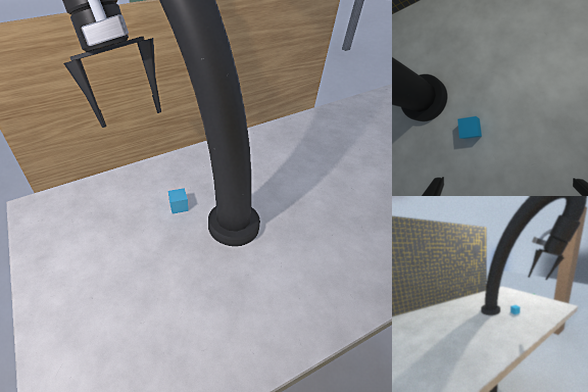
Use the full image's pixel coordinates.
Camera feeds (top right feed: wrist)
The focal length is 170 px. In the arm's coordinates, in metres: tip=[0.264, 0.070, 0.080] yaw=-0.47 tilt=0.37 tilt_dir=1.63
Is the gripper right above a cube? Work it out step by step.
Cube: pixel (469, 127)
Where the gripper would land: (510, 159)
Error right in the image ≈ -0.060 m
Error up in the image ≈ 0.049 m
Image right, in the arm's axes = (cos(yaw), sin(yaw)) = (cos(-0.47), sin(-0.47)) = (0.892, -0.453)
Image up, in the arm's axes = (-sin(yaw), cos(yaw)) = (0.453, 0.892)
Move = error right × image right + error up × image up = -0.060 × (0.892, -0.453) + 0.049 × (0.453, 0.892) = (-0.031, 0.071) m
New position = tip + move = (0.264, 0.070) + (-0.031, 0.071) = (0.233, 0.141) m
Distance to move = √((-0.031)² + 0.071²) = 0.077 m
Lined up (within 0.02 m)? 0.077 ≥ 0.02, so no
